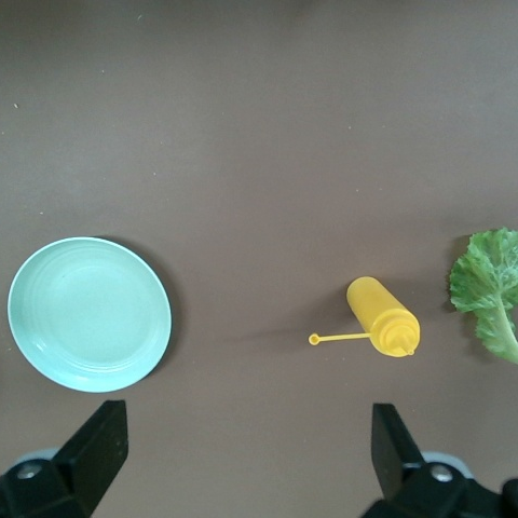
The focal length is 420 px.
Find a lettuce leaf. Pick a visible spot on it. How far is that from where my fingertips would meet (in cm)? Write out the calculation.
Where the fingertips would meet: at (253, 412), depth ≈ 16.4 cm
Lettuce leaf: at (495, 275), depth ≈ 50.7 cm
Forward = object depth − fingertip depth = 50.7 − 16.4 = 34.3 cm
Right of the fingertips ≈ 27.3 cm
Down from the fingertips ≈ -4.1 cm
Total distance = √(forward² + right² + down²) = √(34.3² + 27.3² + (-4.1)²) = 44.0 cm
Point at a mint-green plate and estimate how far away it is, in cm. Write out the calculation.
Pixel: (87, 304)
Opposite edges: (15, 277), (163, 351)
Span in the image = √((163 − 15)² + (351 − 277)²) = 165 px
Actual span ≈ 19.8 cm
Depth = focal length × actual span ÷ span in the image = 420 × 19.8 ÷ 165 = 50.4 cm
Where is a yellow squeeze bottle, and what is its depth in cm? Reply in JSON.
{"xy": [392, 328], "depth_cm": 38.5}
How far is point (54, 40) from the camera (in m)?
0.47
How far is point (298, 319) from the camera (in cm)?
53.7
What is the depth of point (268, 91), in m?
0.48
